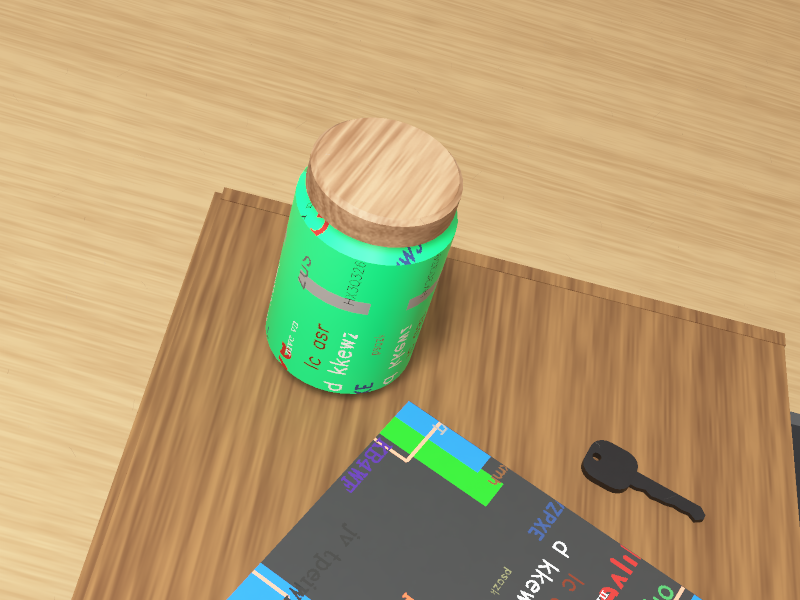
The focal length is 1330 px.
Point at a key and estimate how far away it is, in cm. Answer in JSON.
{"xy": [625, 476], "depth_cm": 55.5}
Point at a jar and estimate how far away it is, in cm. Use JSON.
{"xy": [362, 254], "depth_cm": 49.0}
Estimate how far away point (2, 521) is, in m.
0.829
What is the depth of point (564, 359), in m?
0.596
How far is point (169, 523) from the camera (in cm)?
49.7
